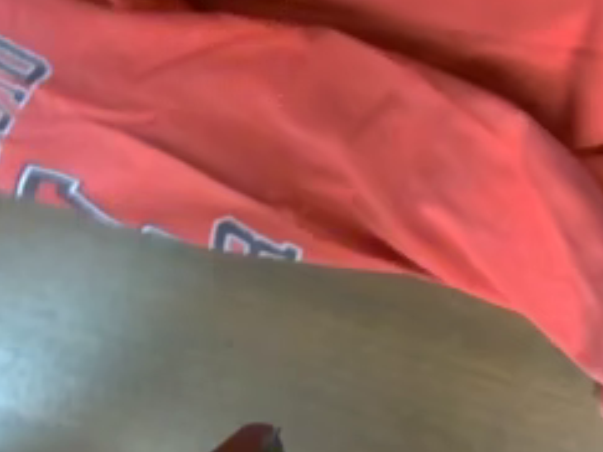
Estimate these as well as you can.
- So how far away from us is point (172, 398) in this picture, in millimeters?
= 478
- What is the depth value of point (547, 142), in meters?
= 0.347
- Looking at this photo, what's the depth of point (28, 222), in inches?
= 20.0
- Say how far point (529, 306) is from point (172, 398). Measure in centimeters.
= 22.3
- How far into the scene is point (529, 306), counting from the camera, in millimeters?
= 351
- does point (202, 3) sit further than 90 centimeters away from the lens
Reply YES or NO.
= NO
